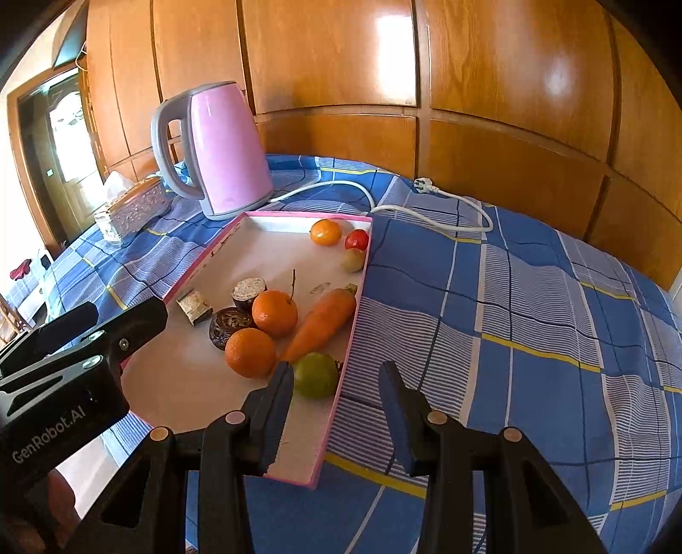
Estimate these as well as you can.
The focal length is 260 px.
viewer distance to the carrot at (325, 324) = 20.2 centimeters.
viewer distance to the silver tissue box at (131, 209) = 41.4 centimeters.
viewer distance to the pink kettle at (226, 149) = 33.7 centimeters.
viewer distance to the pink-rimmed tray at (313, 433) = 16.1 centimeters.
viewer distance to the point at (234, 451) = 6.1 centimeters.
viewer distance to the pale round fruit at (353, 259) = 27.2 centimeters.
